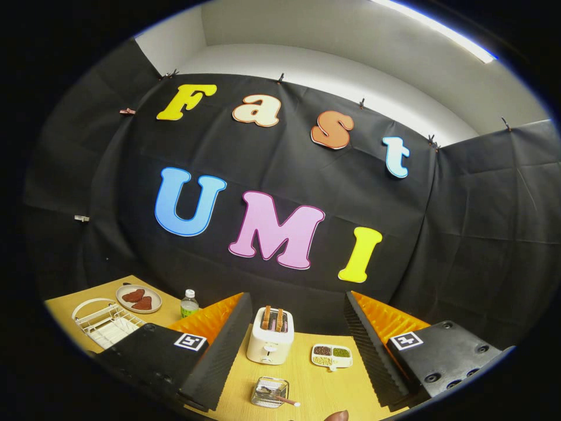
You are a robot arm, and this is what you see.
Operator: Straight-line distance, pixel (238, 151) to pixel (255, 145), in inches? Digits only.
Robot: 3.0
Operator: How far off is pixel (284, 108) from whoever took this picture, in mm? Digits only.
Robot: 796
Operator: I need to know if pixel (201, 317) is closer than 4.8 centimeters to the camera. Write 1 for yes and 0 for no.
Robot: 0
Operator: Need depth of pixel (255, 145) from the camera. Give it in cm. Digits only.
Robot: 77.4
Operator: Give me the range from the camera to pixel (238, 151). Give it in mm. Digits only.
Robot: 767
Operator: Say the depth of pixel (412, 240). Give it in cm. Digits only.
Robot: 80.5
